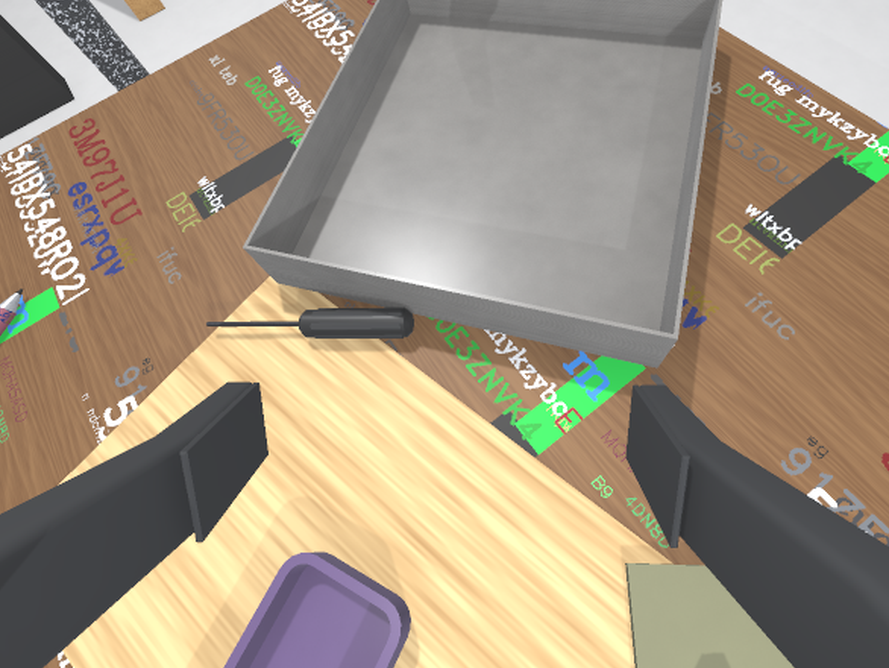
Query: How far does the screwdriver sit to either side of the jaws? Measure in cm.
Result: left: 7.6 cm
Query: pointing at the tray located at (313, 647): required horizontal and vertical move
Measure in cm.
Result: left: 7.5 cm, down: 16.5 cm
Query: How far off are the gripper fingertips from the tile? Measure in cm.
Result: 19.5 cm
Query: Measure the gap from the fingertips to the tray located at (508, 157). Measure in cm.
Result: 27.6 cm
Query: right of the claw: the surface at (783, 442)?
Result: yes
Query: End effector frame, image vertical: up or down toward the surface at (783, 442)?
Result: down
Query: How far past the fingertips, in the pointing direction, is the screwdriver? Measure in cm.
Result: 16.7 cm
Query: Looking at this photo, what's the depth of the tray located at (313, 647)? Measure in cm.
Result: 25.3 cm
